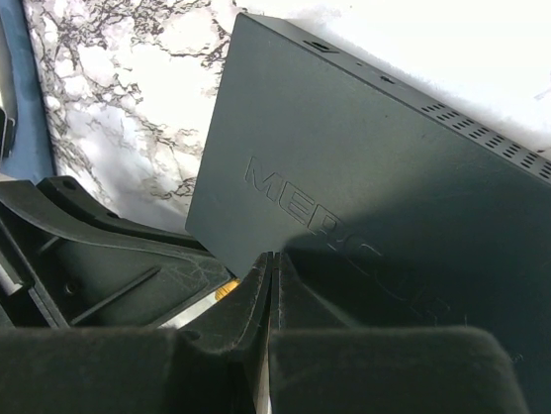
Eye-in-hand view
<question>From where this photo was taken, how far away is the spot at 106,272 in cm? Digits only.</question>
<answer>19.5</answer>
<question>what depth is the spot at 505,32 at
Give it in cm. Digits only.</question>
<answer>10.8</answer>
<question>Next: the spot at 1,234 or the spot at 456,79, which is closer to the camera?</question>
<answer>spot at 456,79</answer>
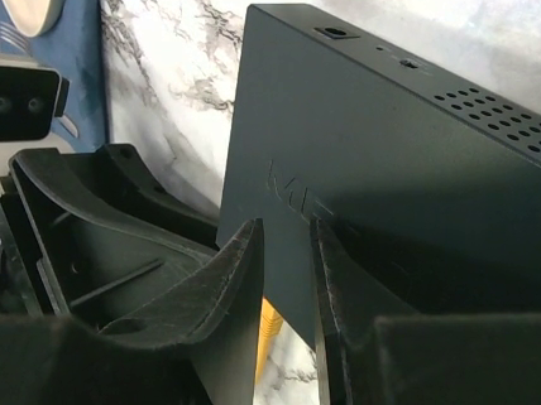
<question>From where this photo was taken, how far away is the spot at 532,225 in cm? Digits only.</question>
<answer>9.7</answer>
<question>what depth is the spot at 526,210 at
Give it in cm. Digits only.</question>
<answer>9.7</answer>
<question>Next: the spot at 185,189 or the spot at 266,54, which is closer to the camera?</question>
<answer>spot at 266,54</answer>
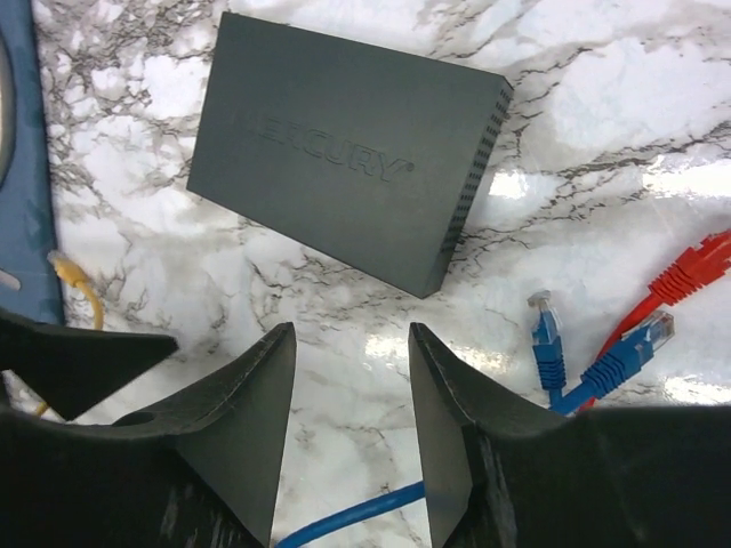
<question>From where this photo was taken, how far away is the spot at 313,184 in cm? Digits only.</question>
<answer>22.2</answer>
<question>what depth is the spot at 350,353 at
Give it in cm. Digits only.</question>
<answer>25.4</answer>
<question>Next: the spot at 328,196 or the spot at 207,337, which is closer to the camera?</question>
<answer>spot at 328,196</answer>
